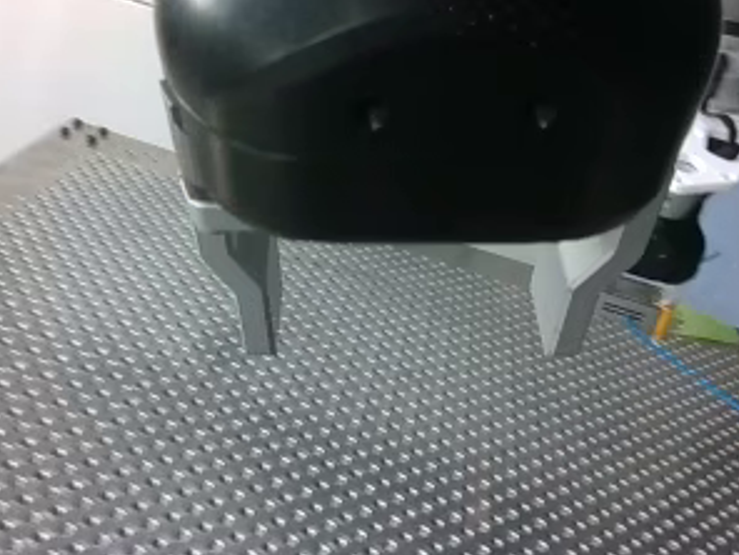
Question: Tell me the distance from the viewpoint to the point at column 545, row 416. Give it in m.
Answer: 0.628 metres

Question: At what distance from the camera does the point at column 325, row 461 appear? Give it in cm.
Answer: 51.6 centimetres

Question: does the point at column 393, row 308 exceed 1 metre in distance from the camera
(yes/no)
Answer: no

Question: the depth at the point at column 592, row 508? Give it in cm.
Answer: 54.8 centimetres

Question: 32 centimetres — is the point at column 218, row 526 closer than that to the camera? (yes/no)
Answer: no

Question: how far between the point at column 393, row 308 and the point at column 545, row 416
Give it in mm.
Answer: 170 millimetres

